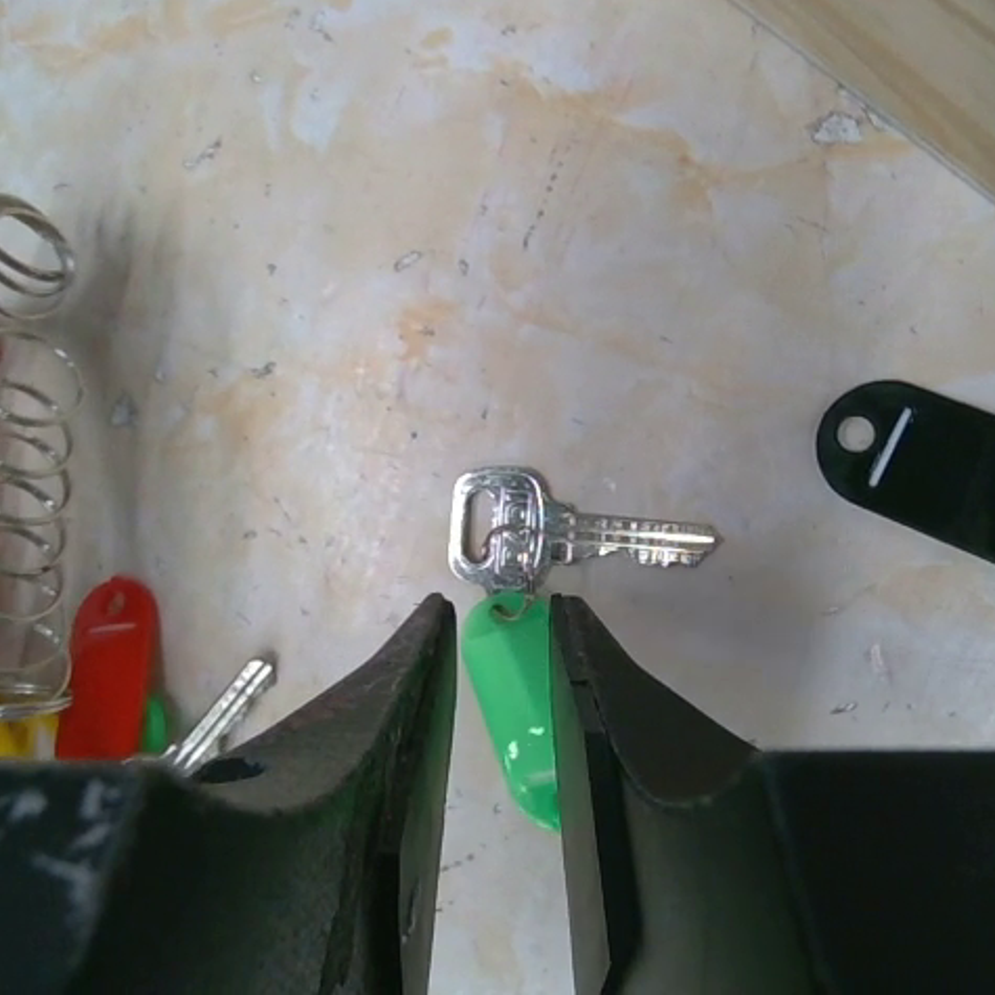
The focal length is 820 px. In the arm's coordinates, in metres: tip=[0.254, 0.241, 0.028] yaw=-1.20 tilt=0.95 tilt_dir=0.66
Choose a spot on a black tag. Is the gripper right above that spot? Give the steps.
Black tag: at (981, 482)
Going straight down, the gripper lands at: (533, 603)
Offset right in the image ≈ 0.079 m
Offset up in the image ≈ 0.023 m
Image right, in the arm's axes = (cos(yaw), sin(yaw)) = (cos(-1.20), sin(-1.20)) = (0.362, -0.932)
Image up, in the arm's axes = (-sin(yaw), cos(yaw)) = (0.932, 0.362)
Move = offset right * image right + offset up * image up = 0.079 * (0.362, -0.932) + 0.023 * (0.932, 0.362) = (0.050, -0.065) m
New position = tip + move = (0.254, 0.241) + (0.050, -0.065) = (0.304, 0.176) m
Length of the move = sqrt(0.050^2 + (-0.065)^2) = 0.082 m
Lined up (within 0.02 m)? 0.082 >= 0.02, so no
